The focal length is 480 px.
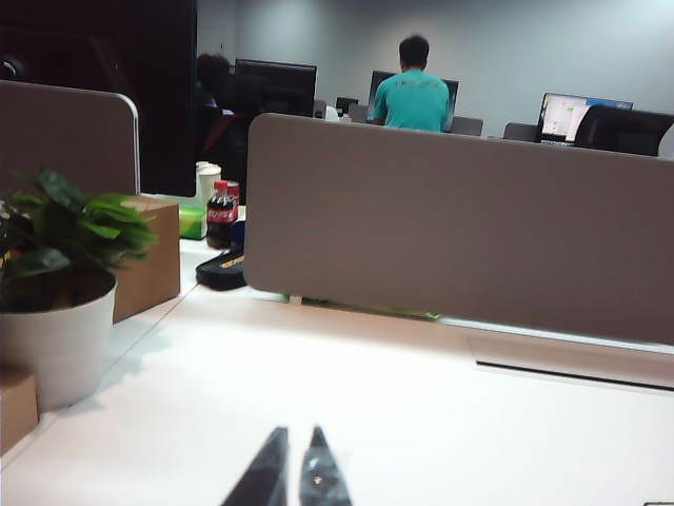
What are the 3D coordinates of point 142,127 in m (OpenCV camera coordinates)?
(-0.439, -0.274, 1.037)

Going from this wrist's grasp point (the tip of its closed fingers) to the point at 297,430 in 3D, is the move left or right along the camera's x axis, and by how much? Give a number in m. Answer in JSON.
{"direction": "left", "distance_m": 0.048}

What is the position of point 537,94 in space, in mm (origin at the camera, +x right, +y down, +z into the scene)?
(1811, -1511, 4544)

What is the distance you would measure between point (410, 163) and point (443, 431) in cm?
42.8

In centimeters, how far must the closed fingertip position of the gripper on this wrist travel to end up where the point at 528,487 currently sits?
52.0

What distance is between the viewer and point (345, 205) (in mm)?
840

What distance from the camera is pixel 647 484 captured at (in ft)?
1.777

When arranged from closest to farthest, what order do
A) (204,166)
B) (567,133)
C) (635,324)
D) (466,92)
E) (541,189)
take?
1. (541,189)
2. (635,324)
3. (204,166)
4. (567,133)
5. (466,92)

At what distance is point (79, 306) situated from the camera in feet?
1.739

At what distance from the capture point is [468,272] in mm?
862

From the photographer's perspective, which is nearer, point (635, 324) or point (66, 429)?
point (66, 429)

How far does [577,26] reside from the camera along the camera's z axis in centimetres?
432.5

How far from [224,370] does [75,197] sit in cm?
29.6

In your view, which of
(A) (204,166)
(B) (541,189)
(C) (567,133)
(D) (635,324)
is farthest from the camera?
(C) (567,133)

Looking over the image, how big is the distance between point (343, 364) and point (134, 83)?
74.2 centimetres

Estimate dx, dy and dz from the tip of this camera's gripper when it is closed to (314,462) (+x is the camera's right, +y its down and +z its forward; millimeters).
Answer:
(-25, 187, 424)

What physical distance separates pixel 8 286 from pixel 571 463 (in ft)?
2.233

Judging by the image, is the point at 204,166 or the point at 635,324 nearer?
the point at 635,324

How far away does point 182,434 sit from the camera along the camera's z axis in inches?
21.39

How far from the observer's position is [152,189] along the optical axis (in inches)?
42.24

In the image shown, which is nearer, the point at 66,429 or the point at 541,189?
the point at 66,429

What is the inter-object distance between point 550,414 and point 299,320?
0.422m

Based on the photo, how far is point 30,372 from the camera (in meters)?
0.525

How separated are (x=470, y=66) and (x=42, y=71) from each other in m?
4.297

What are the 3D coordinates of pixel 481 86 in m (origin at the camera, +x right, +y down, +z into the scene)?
(1.313, -1.618, 4.643)

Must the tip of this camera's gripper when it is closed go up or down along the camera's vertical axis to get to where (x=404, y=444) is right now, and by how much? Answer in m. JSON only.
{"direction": "down", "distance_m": 0.187}

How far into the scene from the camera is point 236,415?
586mm
